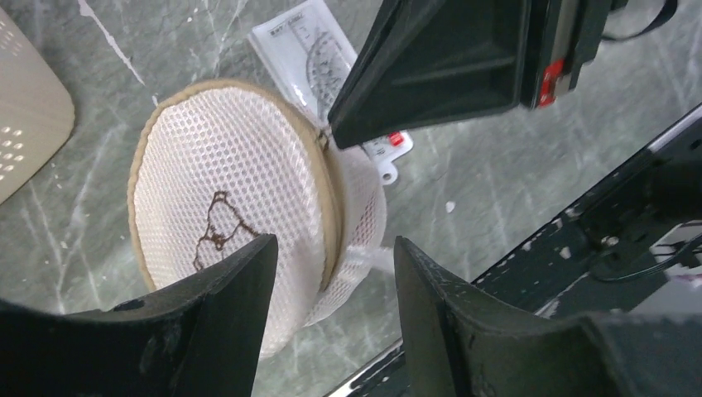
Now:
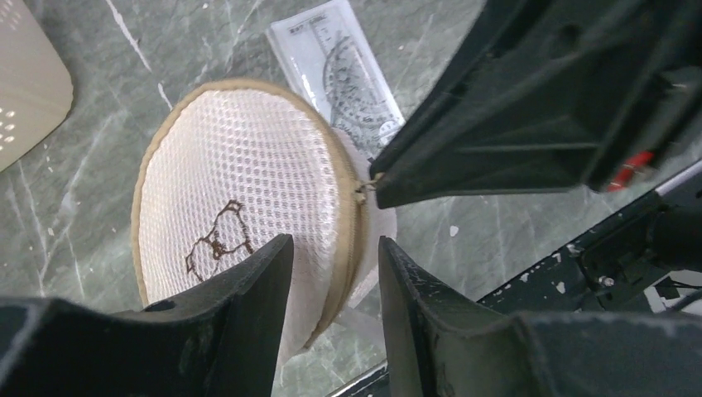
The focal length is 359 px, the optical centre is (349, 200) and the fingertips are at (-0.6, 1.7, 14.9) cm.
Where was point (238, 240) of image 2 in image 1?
[233, 224]
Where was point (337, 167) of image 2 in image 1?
[304, 138]
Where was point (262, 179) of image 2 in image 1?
[242, 168]
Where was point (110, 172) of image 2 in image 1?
[115, 183]
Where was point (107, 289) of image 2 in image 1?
[120, 294]
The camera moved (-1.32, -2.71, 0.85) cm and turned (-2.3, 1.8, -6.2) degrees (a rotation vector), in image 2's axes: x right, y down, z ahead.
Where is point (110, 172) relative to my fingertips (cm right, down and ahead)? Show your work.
Same point in image 1: (115, 183)
Lens distortion: small
Corrected for the turn = (115, 183) rotated by (2.3, -1.8, 6.2) degrees = (102, 142)
Shift in y = 142 - 172 = -30 px
Pixels from centre = 142 - 200 = -58 px
Depth = (focal length * move down - pixels from centre * move ahead) / shift = (359 * (-2.71) - (-58) * 0.85) / (-30) = (-972.89 - (-49.3)) / (-30) = -923.59 / (-30) = 30.8 cm
Right of the camera: about -20.8 cm
Down from the camera: about -2.5 cm
Offset = (right, down, depth) - fingertips = (-20.8, -2.5, 30.8) - (-0.6, 1.7, 14.9) = (-20.2, -4.2, 15.9) cm
Would closing now pinch that exact spot? no
